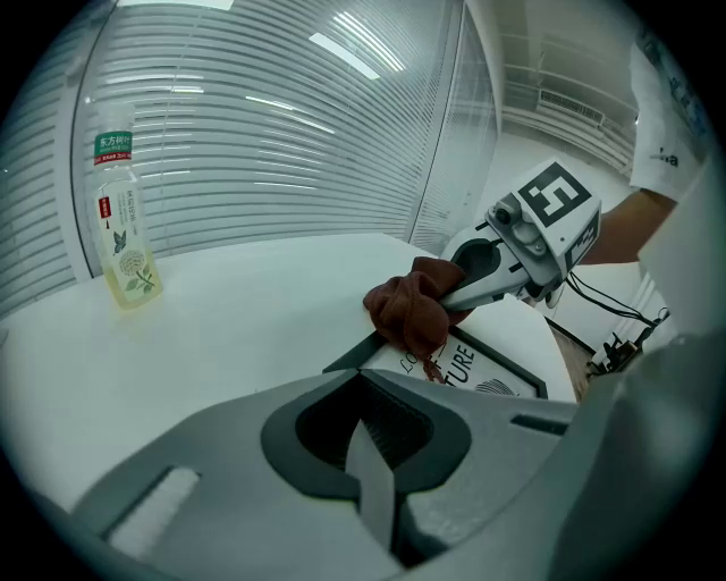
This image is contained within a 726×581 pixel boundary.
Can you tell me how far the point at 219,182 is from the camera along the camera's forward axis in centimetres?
21.2

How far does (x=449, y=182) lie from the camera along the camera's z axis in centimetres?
83.5

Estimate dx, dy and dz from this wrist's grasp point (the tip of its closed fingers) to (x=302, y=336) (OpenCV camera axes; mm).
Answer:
(-61, -11, 34)

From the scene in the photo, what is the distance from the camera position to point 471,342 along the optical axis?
0.609 ft

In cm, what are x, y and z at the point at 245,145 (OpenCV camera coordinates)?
(-19.9, -24.3, 20.6)

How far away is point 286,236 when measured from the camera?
365 millimetres

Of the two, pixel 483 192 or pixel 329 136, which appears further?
pixel 483 192

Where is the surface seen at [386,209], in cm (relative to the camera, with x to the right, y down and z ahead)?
(8.4, -28.0, 57.3)

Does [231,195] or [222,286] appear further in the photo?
[231,195]

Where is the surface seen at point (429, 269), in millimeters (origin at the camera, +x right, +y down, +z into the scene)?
(73, -20, 178)

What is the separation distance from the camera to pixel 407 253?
450mm

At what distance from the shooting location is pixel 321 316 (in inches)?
6.79

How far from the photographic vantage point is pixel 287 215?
1.119 ft

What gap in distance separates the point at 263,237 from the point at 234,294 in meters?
0.21

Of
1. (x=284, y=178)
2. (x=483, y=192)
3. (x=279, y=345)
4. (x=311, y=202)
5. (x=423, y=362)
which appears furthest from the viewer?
(x=483, y=192)

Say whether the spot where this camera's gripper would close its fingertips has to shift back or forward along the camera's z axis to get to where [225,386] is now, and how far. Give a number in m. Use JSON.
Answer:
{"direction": "back", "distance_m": 0.023}

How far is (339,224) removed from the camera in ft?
1.52

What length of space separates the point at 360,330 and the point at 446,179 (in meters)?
1.00

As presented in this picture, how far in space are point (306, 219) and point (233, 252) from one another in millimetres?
188

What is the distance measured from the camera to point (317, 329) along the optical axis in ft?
0.51

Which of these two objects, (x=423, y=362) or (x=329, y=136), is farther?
(x=329, y=136)

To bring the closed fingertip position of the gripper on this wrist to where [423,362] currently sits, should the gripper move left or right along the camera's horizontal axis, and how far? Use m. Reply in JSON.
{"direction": "right", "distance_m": 0.052}

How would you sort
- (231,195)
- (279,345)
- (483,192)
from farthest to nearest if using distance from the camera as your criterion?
(483,192), (231,195), (279,345)

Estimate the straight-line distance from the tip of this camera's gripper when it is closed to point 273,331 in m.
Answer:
0.09

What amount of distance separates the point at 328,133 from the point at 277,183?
6.27 inches

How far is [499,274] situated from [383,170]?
0.48m

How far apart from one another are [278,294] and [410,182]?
0.64 meters
